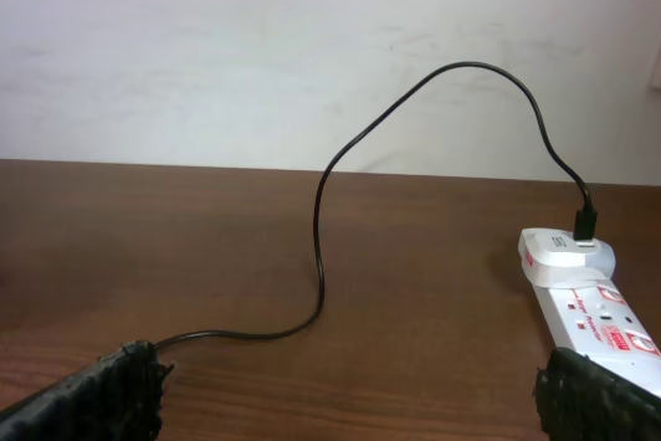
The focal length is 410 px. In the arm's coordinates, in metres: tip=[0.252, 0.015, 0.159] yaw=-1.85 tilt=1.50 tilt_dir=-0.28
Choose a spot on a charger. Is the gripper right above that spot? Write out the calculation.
Charger: at (317, 242)
Where the gripper would land: below the picture
Gap right in the picture ≈ -0.043 m
Gap up in the picture ≈ 0.301 m
Picture right, in the arm's axes = (cos(yaw), sin(yaw)) = (cos(-1.85), sin(-1.85)) = (-0.276, -0.961)
Picture up, in the arm's axes = (-sin(yaw), cos(yaw)) = (0.961, -0.276)
Move = gap right × picture right + gap up × picture up = -0.043 × (-0.276, -0.961) + 0.301 × (0.961, -0.276) = (0.301, -0.042) m
Target = tip + move = (0.252, 0.015) + (0.301, -0.042) = (0.553, -0.027) m
Length of the move = √(0.301² + (-0.042)²) = 0.304 m
Lined up (within 0.02 m)? 0.304 ≥ 0.02, so no
